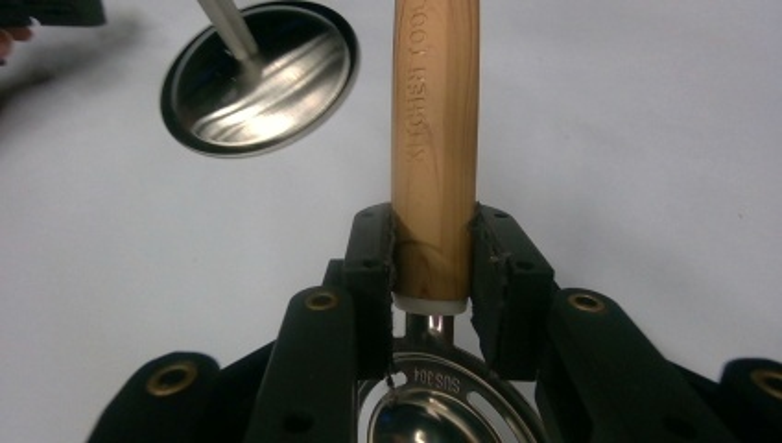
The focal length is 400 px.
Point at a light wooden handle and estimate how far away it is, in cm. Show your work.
Position in the image: (436, 41)
Edges: (394, 150), (475, 152)
Size in pixels = √((475 - 394)² + (152 - 150)²) = 81 px
Real size ≈ 2.0 cm
Distance from the camera = focal length · real size / size in pixels = 400 · 2.0 / 81 = 9.9 cm
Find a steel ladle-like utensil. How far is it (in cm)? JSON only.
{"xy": [259, 78], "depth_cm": 27.7}
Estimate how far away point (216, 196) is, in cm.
24.5
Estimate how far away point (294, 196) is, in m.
0.237
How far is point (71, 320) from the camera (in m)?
0.224
